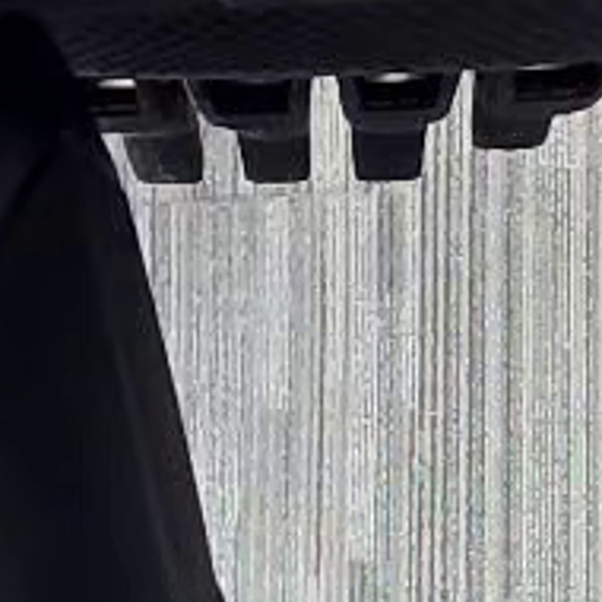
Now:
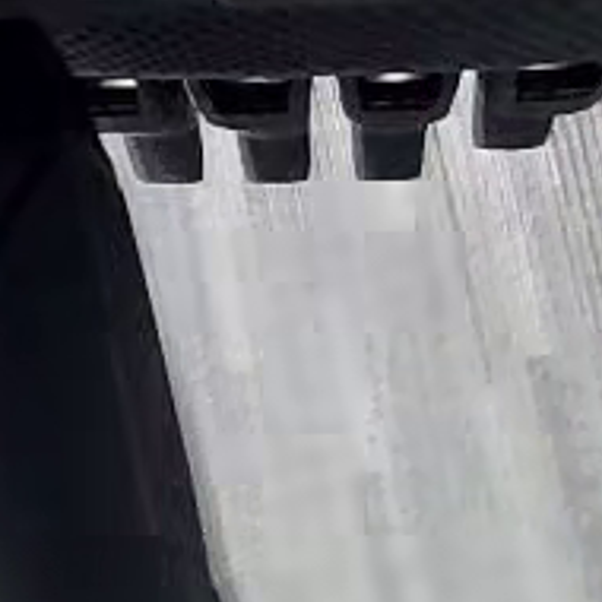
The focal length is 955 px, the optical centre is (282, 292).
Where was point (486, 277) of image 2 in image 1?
[296, 475]
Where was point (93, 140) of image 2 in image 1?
on the gripper
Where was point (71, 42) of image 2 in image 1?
on the gripper
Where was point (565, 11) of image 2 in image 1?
on the gripper
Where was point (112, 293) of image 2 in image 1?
on the gripper
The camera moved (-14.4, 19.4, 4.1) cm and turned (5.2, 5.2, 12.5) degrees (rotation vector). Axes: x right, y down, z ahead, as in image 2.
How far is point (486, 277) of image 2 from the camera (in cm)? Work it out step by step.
Same point in image 1: (296, 475)
Lens distortion: small
Corrected for the turn = (296, 475) rotated by (-5.2, -5.2, -12.5) degrees = (259, 568)
Parallax in y = 568 - 277 = 291 px
Pixels from centre = 568 - 292 = 276 px
Depth = (focal length * move down - pixels from centre * move ahead) / parallax = (955 * 19.4 - 276 * 4.1) / 291 = (18527 - 1131.6) / 291 = 17395.4 / 291 = 59.8 cm
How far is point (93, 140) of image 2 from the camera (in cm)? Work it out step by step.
Same point in image 1: it moves with the camera, so can't triangulate
Estimated depth: about 7.4 cm
